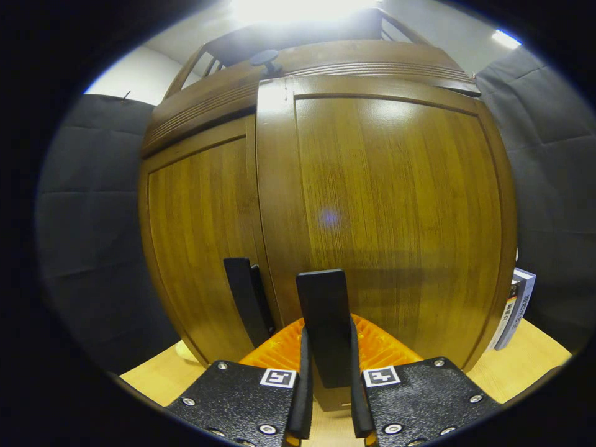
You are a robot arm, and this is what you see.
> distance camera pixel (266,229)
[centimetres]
Around 14.2 cm.
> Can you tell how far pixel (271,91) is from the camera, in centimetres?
Around 13.7 cm.
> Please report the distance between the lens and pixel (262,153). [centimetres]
Around 14.0 cm.
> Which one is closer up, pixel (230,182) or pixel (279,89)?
Pixel (279,89).
